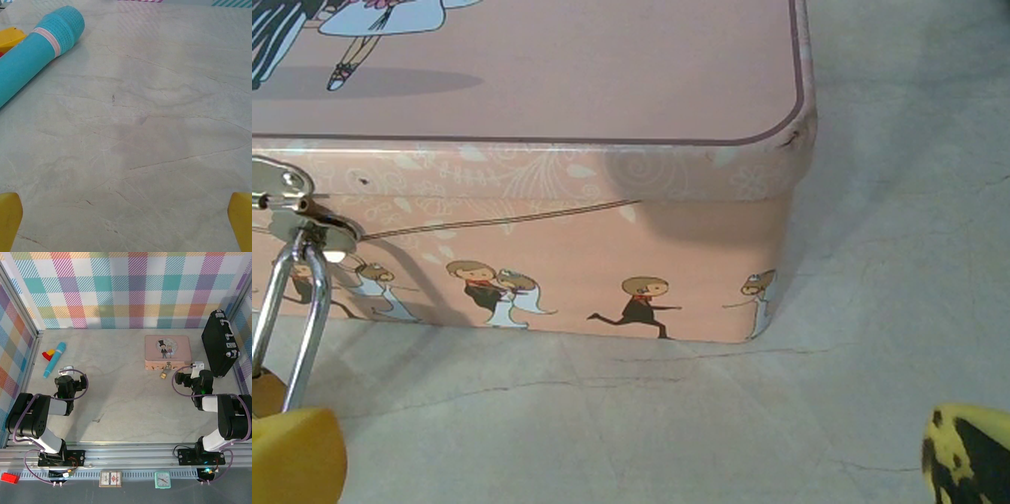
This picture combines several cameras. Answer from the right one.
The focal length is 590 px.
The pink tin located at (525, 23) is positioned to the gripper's left.
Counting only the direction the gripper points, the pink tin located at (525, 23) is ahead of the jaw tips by 0.086 m.
